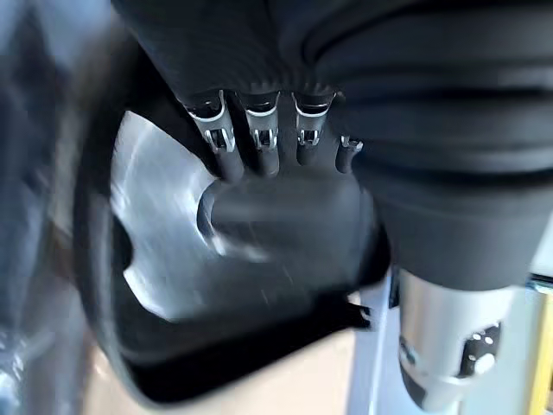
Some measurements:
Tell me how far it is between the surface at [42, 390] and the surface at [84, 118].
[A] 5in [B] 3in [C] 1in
A
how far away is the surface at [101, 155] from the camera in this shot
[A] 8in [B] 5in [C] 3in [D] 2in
B
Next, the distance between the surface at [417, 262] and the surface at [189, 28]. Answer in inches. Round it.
3in
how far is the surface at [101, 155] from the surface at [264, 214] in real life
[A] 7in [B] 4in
B
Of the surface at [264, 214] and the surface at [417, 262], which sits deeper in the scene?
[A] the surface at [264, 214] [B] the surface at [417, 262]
A
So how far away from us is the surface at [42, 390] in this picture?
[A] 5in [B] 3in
A
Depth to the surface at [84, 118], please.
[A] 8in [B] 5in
B
